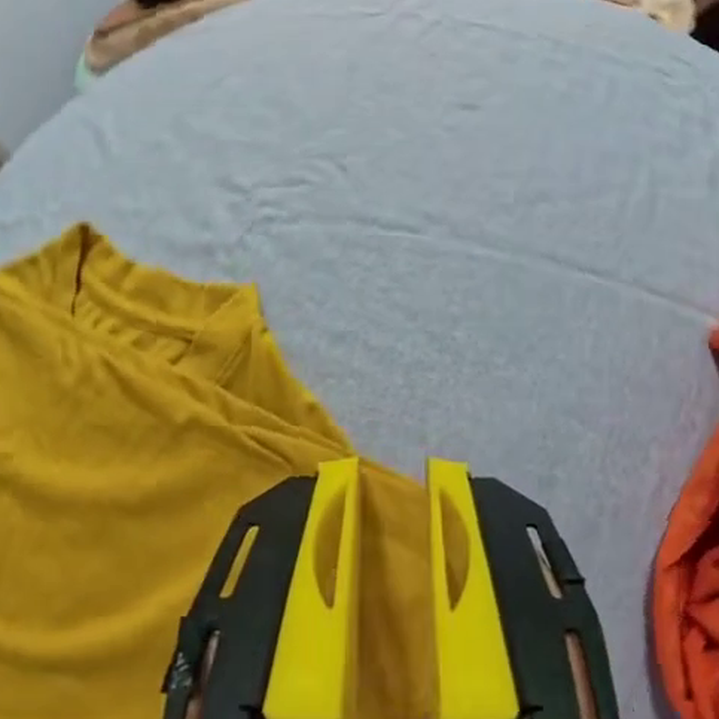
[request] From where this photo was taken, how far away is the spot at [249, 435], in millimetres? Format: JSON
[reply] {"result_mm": 264}
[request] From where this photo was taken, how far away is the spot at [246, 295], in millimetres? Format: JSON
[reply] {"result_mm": 313}
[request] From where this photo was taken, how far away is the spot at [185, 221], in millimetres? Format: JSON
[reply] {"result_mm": 367}
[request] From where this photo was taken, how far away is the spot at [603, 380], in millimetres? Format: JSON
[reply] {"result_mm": 256}
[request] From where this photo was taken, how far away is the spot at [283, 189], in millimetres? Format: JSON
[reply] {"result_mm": 359}
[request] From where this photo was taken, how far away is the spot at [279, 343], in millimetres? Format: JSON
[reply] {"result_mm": 303}
